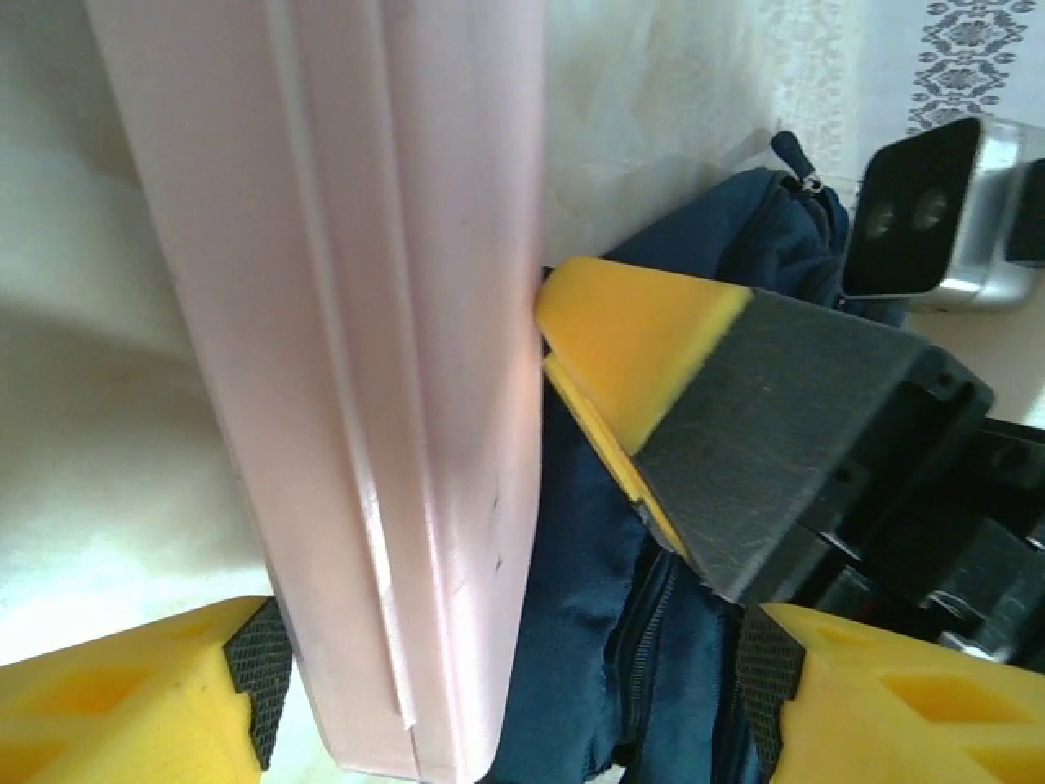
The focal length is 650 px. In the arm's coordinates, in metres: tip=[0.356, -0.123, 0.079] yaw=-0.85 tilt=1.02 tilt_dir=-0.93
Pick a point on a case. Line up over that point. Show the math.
Case: at (377, 327)
Where the gripper would land: (485, 616)
Offset right in the picture ≈ -0.011 m
Offset up in the picture ≈ 0.050 m
Picture right, in the arm's axes = (cos(yaw), sin(yaw)) = (cos(-0.85), sin(-0.85)) = (0.660, -0.751)
Picture up, in the arm's axes = (-sin(yaw), cos(yaw)) = (0.751, 0.660)
Move = offset right × picture right + offset up × picture up = -0.011 × (0.660, -0.751) + 0.050 × (0.751, 0.660) = (0.030, 0.041) m
Target = tip + move = (0.356, -0.123) + (0.030, 0.041) = (0.386, -0.082) m
Distance to move = √(0.030² + 0.041²) = 0.051 m
Lined up before the move (within 0.02 m)? 0.051 ≥ 0.02, so no
